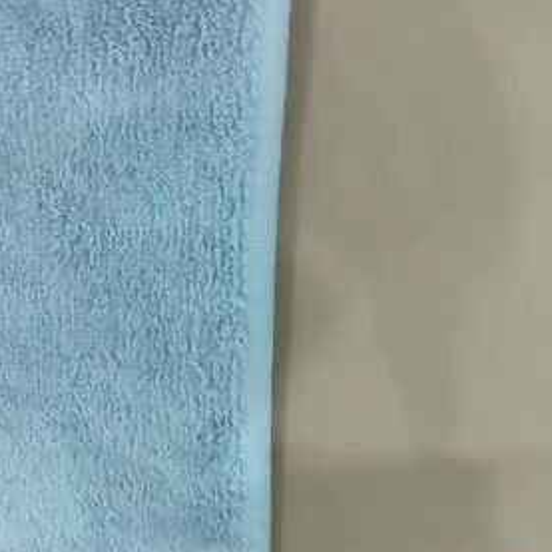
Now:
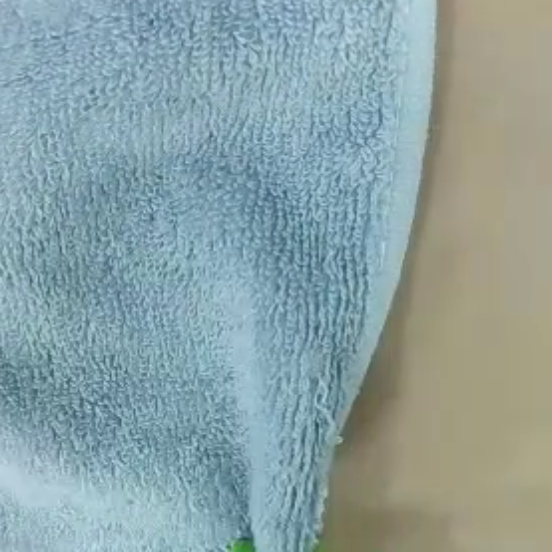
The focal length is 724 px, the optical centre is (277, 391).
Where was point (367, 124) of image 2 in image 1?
[228, 116]
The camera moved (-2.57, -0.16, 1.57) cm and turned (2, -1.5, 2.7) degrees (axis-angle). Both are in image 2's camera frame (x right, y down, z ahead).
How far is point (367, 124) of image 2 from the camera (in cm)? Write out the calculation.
Same point in image 1: (228, 116)
Lens distortion: too large to triangulate
Estimated depth ≈ 12.2 cm
